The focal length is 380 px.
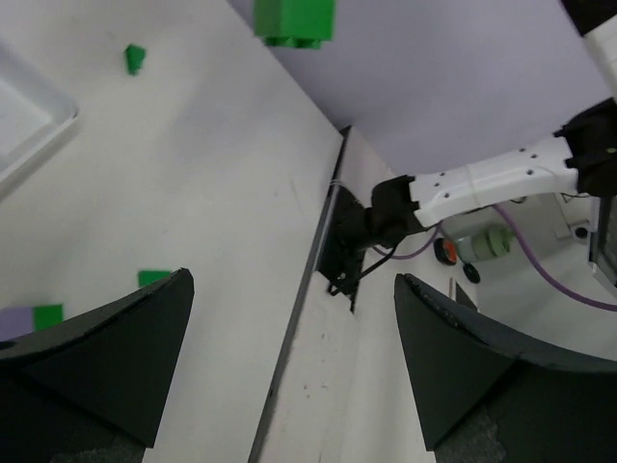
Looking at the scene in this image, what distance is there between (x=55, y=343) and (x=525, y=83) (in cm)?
79.5

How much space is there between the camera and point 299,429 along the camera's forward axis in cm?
44.1

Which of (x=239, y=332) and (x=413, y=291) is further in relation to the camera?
(x=239, y=332)

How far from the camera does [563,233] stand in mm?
828

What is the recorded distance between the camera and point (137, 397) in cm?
10.3

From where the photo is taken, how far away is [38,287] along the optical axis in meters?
0.302

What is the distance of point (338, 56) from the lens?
70.1cm

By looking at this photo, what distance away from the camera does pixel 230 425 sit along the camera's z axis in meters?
0.385

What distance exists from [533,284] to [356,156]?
791mm

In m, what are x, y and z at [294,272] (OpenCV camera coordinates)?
(-0.018, 0.055, 0.536)

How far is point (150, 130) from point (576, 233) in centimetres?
86.1

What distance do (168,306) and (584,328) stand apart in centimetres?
145.1

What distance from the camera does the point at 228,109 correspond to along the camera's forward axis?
55.0 cm

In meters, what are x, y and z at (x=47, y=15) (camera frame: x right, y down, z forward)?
(-0.270, -0.227, 0.389)

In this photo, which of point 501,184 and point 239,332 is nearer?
point 239,332

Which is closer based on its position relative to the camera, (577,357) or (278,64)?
(577,357)

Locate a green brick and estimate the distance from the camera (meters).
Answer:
[294, 19], 0.179 meters

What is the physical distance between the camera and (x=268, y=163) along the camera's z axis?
1.890 feet
